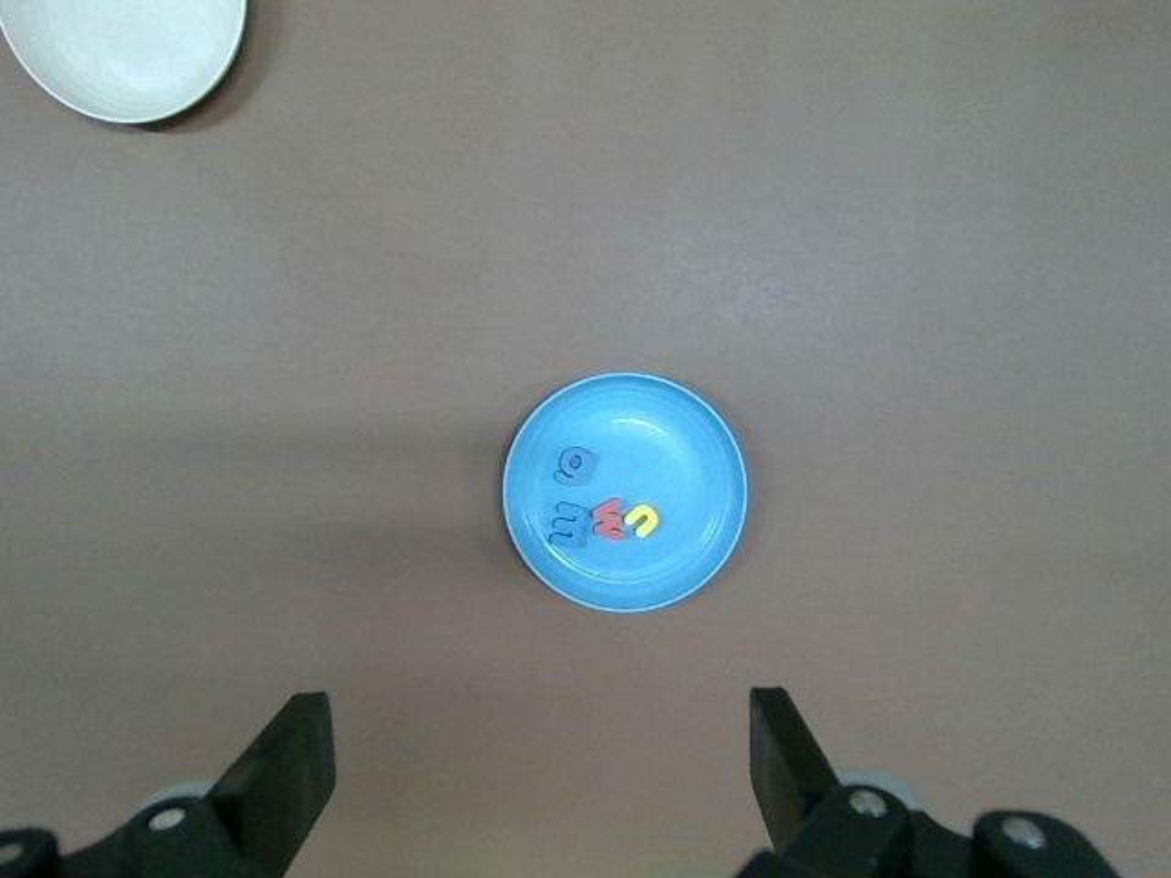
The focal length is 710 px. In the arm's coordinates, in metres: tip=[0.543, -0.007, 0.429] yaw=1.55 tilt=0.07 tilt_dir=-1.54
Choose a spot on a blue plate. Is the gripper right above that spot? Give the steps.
Blue plate: pixel (624, 471)
Going straight down, the gripper lands at: (606, 452)
Offset right in the picture ~ 0.015 m
Offset up in the picture ~ -0.016 m
Picture right, in the arm's axes = (cos(yaw), sin(yaw)) = (cos(1.55), sin(1.55)) = (0.021, 1.000)
Picture up, in the arm's axes = (-sin(yaw), cos(yaw)) = (-1.000, 0.021)
Move = offset right * picture right + offset up * picture up = 0.015 * (0.021, 1.000) + (-0.016) * (-1.000, 0.021) = (0.016, 0.015) m
New position = tip + move = (0.543, -0.007) + (0.016, 0.015) = (0.559, 0.008) m
Length of the move = sqrt(0.016**2 + 0.015**2) = 0.022 m
Lined up (within 0.02 m)? 0.022 >= 0.02, so no
